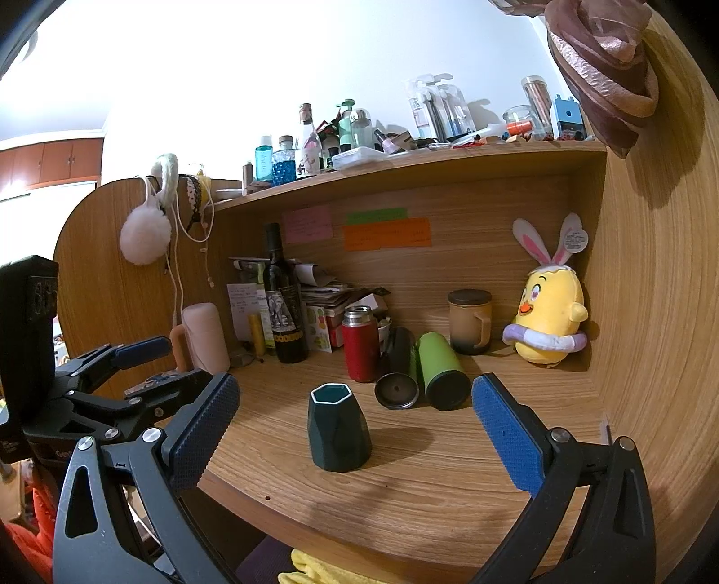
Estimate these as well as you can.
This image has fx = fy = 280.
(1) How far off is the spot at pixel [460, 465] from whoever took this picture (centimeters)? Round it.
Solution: 26 centimeters
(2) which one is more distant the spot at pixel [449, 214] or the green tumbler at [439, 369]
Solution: the spot at pixel [449, 214]
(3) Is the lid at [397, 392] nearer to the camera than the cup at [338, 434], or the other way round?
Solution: the cup
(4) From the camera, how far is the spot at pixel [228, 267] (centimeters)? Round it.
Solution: 65 centimeters
